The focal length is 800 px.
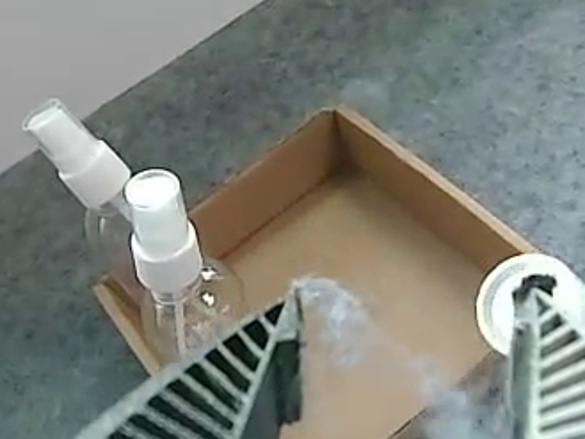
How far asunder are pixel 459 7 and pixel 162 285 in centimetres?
30.2

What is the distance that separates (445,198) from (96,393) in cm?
19.1

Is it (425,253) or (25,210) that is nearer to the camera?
(425,253)

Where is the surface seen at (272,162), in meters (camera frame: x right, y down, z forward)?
(-0.010, -0.029, 0.406)

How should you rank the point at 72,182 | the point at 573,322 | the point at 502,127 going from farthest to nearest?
the point at 502,127 → the point at 72,182 → the point at 573,322

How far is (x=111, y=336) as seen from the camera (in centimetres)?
41.2

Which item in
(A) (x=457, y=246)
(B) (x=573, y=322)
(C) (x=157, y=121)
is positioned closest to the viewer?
(B) (x=573, y=322)

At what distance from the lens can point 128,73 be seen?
525mm

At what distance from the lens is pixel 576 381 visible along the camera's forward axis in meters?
0.104

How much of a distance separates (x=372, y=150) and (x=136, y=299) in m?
0.135

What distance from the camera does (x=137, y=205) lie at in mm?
256

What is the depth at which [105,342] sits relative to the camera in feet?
1.349

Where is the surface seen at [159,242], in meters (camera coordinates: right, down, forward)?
(-0.044, 0.008, 0.265)

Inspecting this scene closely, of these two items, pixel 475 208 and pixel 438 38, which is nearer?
pixel 475 208

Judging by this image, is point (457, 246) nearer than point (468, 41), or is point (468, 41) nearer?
point (457, 246)

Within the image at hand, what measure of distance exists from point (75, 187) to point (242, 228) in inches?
4.78

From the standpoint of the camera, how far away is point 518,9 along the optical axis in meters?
0.476

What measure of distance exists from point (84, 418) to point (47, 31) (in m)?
0.229

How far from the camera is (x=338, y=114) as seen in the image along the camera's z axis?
40.6 cm

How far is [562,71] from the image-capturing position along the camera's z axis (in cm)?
43.6

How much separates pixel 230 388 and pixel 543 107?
353mm

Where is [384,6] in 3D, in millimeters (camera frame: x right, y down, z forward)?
(60, -138, 512)

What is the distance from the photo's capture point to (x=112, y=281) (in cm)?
38.8
